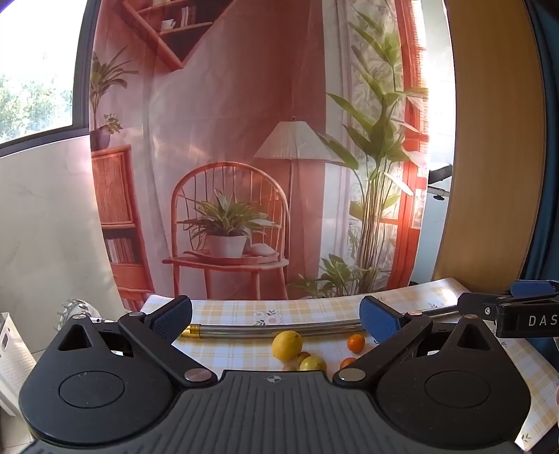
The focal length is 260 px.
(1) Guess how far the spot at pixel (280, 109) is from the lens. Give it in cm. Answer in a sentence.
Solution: From where the picture was taken, the spot at pixel (280, 109) is about 74.0 cm away.
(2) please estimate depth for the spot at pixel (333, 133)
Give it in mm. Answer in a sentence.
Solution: From where the picture was taken, the spot at pixel (333, 133) is about 767 mm away.
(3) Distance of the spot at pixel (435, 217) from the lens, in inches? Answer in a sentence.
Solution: From the lens, the spot at pixel (435, 217) is about 43.3 in away.
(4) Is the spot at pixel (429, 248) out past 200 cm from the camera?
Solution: no
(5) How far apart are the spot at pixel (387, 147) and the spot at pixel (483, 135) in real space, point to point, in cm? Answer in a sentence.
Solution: The distance separating the spot at pixel (387, 147) and the spot at pixel (483, 135) is roughly 33.6 cm.
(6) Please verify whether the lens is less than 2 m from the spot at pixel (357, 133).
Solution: yes
